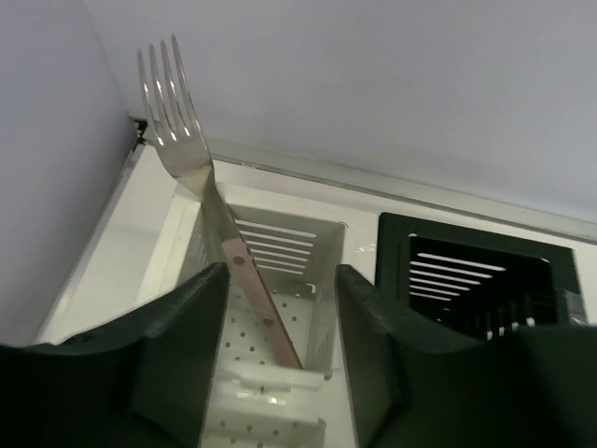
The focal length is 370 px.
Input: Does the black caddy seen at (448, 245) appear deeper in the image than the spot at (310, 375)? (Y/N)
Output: Y
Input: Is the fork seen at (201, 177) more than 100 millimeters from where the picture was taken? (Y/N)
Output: Y
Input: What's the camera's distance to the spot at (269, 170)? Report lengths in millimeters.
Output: roughly 364 millimeters
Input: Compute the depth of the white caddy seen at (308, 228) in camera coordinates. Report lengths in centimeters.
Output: roughly 19.2 centimeters
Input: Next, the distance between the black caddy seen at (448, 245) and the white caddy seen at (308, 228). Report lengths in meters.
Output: roughly 0.074 meters
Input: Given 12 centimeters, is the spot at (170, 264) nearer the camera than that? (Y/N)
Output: N
